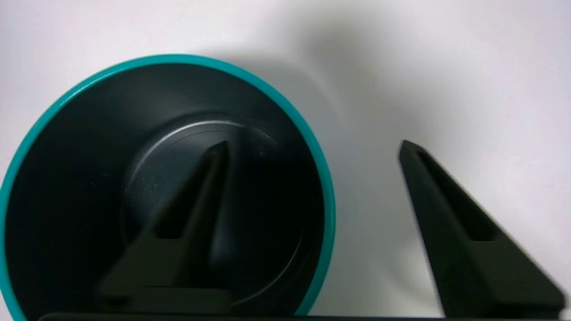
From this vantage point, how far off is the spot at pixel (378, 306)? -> About 163 mm.
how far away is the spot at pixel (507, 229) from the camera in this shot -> 176 mm or so.
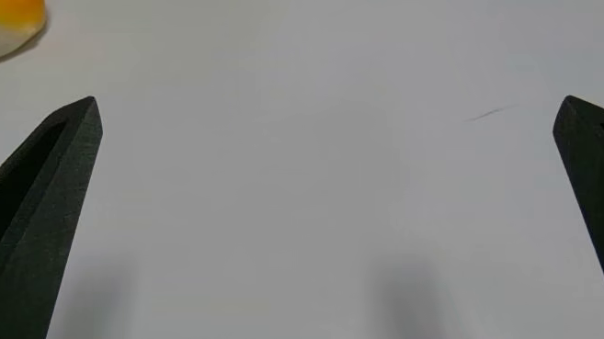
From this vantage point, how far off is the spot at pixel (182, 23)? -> About 337 mm.
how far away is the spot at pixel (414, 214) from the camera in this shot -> 236 mm or so.
